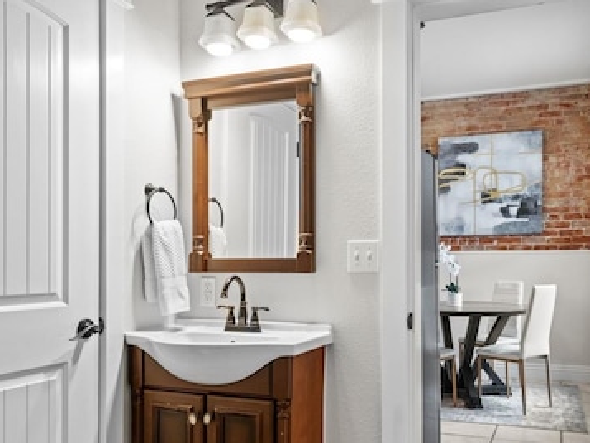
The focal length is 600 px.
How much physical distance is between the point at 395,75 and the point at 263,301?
0.98m

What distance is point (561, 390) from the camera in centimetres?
484

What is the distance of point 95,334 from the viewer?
2.03 metres

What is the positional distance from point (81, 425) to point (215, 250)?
32.9 inches

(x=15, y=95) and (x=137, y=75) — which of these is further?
(x=137, y=75)

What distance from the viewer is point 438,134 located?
230 inches

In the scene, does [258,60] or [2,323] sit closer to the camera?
[2,323]

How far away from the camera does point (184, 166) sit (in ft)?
8.32

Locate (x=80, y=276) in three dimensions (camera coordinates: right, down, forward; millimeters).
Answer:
(-704, 185, 1992)

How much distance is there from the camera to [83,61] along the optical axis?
2.06 metres

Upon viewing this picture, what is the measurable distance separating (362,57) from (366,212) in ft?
1.84

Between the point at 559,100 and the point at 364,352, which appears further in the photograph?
the point at 559,100

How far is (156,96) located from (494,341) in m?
3.30

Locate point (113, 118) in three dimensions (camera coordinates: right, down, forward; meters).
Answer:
(-0.63, -0.35, 2.15)

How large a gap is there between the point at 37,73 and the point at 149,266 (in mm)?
755

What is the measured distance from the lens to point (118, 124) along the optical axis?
217cm

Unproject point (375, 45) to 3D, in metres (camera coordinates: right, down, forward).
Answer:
(0.29, -0.62, 2.19)

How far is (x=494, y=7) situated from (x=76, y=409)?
200cm

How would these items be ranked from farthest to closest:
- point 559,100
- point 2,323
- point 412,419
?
point 559,100, point 412,419, point 2,323

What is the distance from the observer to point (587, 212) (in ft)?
17.1

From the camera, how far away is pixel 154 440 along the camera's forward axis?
80.7 inches

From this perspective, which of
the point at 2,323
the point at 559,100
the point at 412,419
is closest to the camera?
the point at 2,323

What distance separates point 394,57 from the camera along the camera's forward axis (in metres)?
2.12
